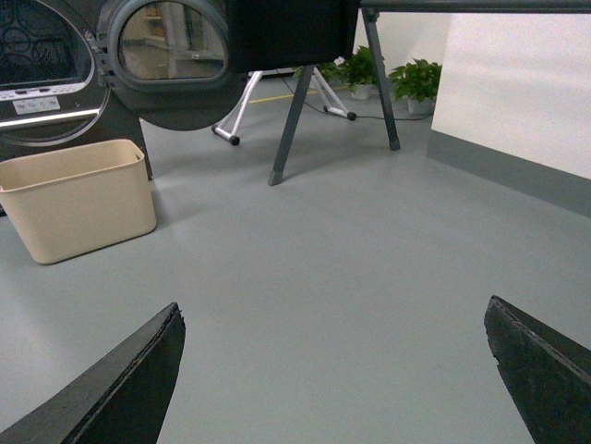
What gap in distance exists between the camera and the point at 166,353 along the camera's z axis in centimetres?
8.8

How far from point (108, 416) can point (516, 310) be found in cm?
9.2

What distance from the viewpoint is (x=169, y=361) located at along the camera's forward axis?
90 millimetres

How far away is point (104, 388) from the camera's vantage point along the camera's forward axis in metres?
0.07

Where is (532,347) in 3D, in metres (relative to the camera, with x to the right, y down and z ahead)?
(0.053, 0.027, 0.081)

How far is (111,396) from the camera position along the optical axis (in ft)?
0.22

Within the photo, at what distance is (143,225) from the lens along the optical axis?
3.614 feet

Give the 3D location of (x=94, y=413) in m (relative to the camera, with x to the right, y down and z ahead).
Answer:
(-0.035, 0.033, 0.064)

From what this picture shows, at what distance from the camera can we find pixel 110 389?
6.8 centimetres

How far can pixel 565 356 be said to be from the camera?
0.07 meters

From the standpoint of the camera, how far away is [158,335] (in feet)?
0.28

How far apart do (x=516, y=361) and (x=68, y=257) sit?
3.800 feet

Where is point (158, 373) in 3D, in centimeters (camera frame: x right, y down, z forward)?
(-3.2, 3.4, 8.4)

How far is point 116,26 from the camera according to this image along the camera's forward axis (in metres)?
1.10
